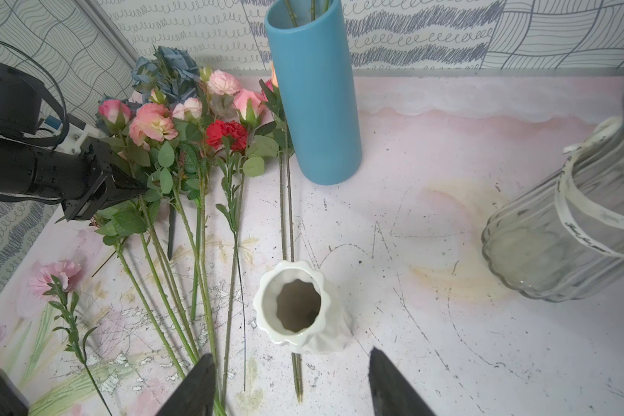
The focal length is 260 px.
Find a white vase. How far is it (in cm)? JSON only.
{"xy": [314, 338], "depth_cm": 16.2}
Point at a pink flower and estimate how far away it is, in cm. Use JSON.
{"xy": [224, 84], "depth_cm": 45.5}
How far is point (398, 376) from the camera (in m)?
0.08
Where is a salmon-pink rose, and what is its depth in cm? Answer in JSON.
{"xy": [247, 95], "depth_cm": 46.0}
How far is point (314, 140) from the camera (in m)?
0.32
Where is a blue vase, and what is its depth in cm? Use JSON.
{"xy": [309, 48], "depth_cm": 23.3}
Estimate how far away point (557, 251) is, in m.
0.21
